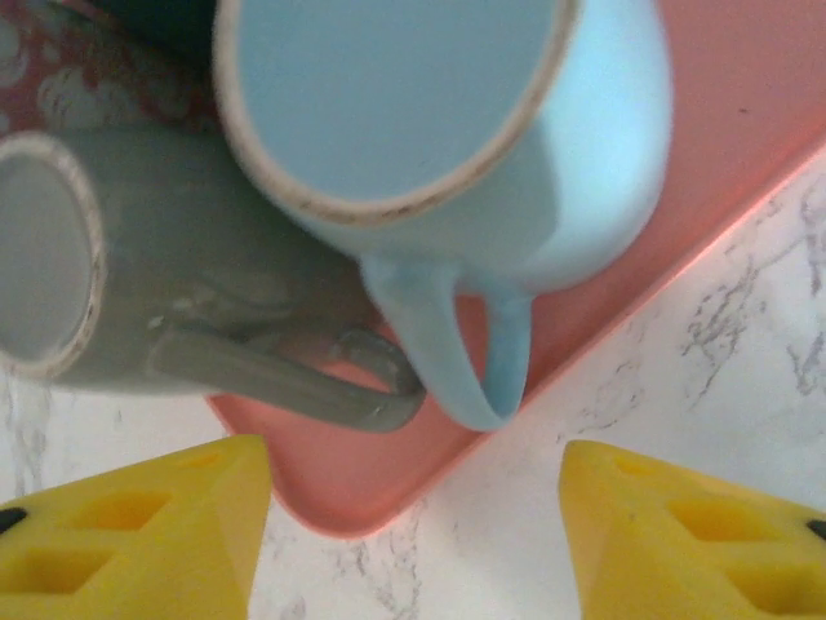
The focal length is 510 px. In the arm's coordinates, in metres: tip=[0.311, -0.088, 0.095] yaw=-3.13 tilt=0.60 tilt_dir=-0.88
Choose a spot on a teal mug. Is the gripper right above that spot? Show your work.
Teal mug: pixel (474, 147)
Going straight down, the gripper lands at: (472, 418)
Offset right in the image ≈ 0.018 m
Offset up in the image ≈ 0.052 m
Image right, in the arm's axes = (cos(yaw), sin(yaw)) = (cos(-3.13), sin(-3.13)) = (-1.000, -0.012)
Image up, in the arm's axes = (-sin(yaw), cos(yaw)) = (0.012, -1.000)
Move = offset right · image right + offset up · image up = 0.018 · (-1.000, -0.012) + 0.052 · (0.012, -1.000) = (-0.017, -0.052) m
Goal = tip + move = (0.311, -0.088) + (-0.017, -0.052) = (0.294, -0.140) m
Length of the move = √((-0.017)² + (-0.052)²) = 0.055 m
Lined up (within 0.02 m)? 0.055 ≥ 0.02, so no
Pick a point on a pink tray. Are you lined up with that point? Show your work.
Pink tray: pixel (750, 67)
Going straight down, the gripper lands at: (472, 418)
Offset right in the image ≈ 0.063 m
Offset up in the image ≈ 0.093 m
Image right, in the arm's axes = (cos(yaw), sin(yaw)) = (cos(-3.13), sin(-3.13)) = (-1.000, -0.012)
Image up, in the arm's axes = (-sin(yaw), cos(yaw)) = (0.012, -1.000)
Move = offset right · image right + offset up · image up = 0.063 · (-1.000, -0.012) + 0.093 · (0.012, -1.000) = (-0.062, -0.094) m
Goal = tip + move = (0.311, -0.088) + (-0.062, -0.094) = (0.249, -0.182) m
Length of the move = √((-0.062)² + (-0.094)²) = 0.113 m
Lined up (within 0.02 m)? 0.113 ≥ 0.02, so no
